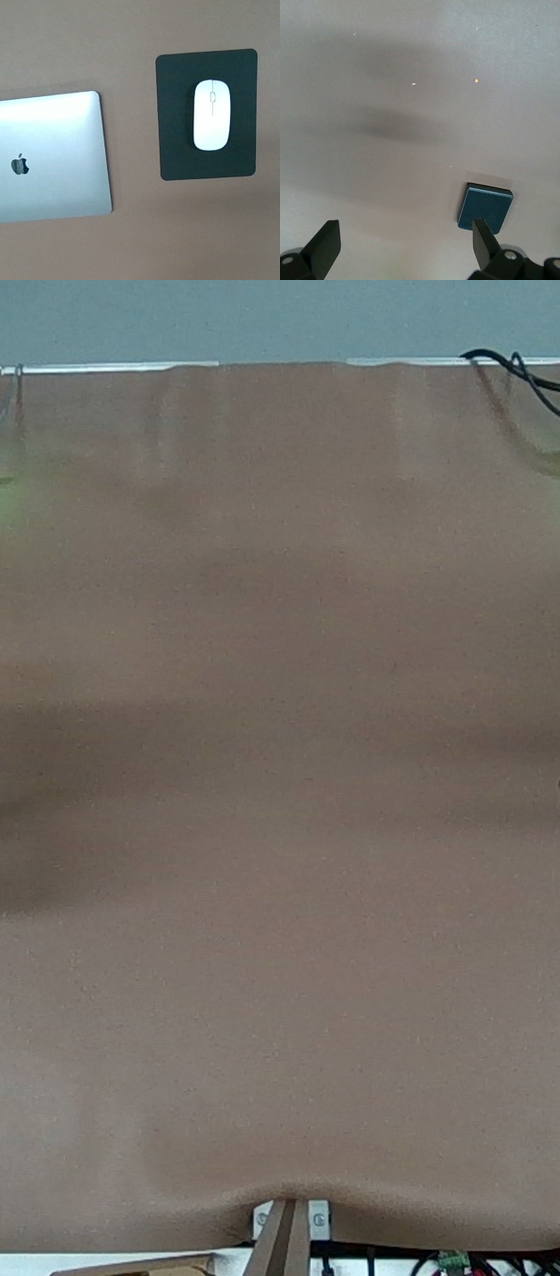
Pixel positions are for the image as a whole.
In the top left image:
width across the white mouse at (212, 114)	6 cm
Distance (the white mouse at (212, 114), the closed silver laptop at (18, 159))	34 cm
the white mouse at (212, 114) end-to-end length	11 cm
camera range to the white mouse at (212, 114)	55 cm
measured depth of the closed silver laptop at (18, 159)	60 cm
